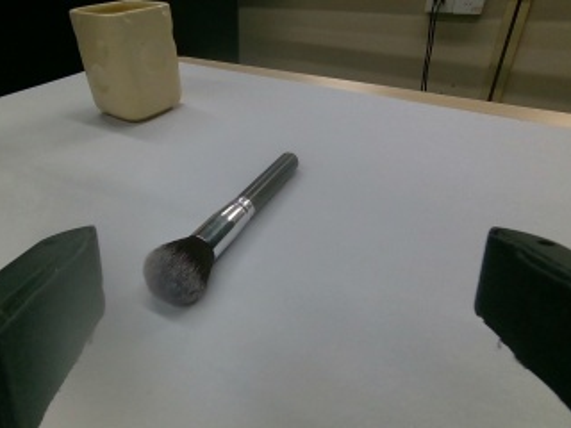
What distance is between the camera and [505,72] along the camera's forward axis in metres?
1.341

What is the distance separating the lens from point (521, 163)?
32.4 centimetres

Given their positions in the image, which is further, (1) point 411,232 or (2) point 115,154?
(2) point 115,154

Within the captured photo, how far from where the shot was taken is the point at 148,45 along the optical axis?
37.8cm

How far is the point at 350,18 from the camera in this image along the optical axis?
57.90 inches

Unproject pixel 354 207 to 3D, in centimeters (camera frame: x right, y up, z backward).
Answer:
(4.7, 0.4, -27.7)

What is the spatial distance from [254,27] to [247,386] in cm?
176.9

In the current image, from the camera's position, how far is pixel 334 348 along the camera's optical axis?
0.601 ft

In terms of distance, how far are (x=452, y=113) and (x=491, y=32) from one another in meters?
1.110

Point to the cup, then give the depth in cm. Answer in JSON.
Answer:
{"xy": [127, 57], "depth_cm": 36.8}

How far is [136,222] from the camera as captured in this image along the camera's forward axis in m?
0.264

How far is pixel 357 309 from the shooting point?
0.202 meters

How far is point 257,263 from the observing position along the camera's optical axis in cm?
23.1

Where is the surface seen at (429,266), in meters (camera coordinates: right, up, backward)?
(0.081, -0.030, -0.228)

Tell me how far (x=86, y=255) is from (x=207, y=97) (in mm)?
428

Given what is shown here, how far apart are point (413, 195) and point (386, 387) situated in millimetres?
156

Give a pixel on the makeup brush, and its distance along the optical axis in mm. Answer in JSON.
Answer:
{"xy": [220, 234], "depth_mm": 229}

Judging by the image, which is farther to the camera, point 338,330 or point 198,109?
point 198,109
